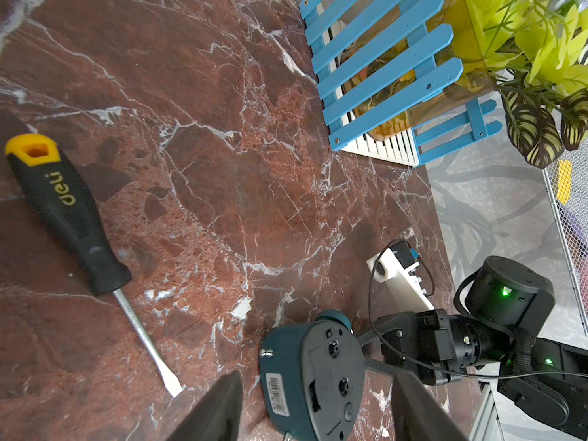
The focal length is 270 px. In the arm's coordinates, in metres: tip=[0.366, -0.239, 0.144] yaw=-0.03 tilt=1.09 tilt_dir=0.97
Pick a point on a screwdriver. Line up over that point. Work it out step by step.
Screwdriver: at (68, 217)
Where the gripper would land: (176, 368)
Gap right in the picture ≈ -0.076 m
Gap up in the picture ≈ 0.073 m
Picture right, in the arm's axes = (cos(yaw), sin(yaw)) = (cos(-0.03), sin(-0.03)) = (1.000, -0.030)
Picture up, in the arm's axes = (-sin(yaw), cos(yaw)) = (0.030, 1.000)
Move = gap right · picture right + gap up · picture up = -0.076 · (1.000, -0.030) + 0.073 · (0.030, 1.000) = (-0.074, 0.075) m
New position = tip + move = (0.366, -0.239) + (-0.074, 0.075) = (0.292, -0.164) m
Distance to move = √((-0.074)² + 0.075²) = 0.105 m
Lined up already (within 0.02 m)? 0.105 ≥ 0.02, so no
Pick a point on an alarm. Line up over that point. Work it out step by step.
Alarm: at (311, 386)
Where the gripper would land: (176, 368)
Gap right in the picture ≈ 0.076 m
Gap up in the picture ≈ -0.013 m
Picture right, in the arm's axes = (cos(yaw), sin(yaw)) = (cos(-0.03), sin(-0.03)) = (1.000, -0.030)
Picture up, in the arm's axes = (-sin(yaw), cos(yaw)) = (0.030, 1.000)
Move = gap right · picture right + gap up · picture up = 0.076 · (1.000, -0.030) + (-0.013) · (0.030, 1.000) = (0.076, -0.015) m
New position = tip + move = (0.366, -0.239) + (0.076, -0.015) = (0.442, -0.254) m
Distance to move = √(0.076² + (-0.015)²) = 0.077 m
Lined up already (within 0.02 m)? 0.077 ≥ 0.02, so no
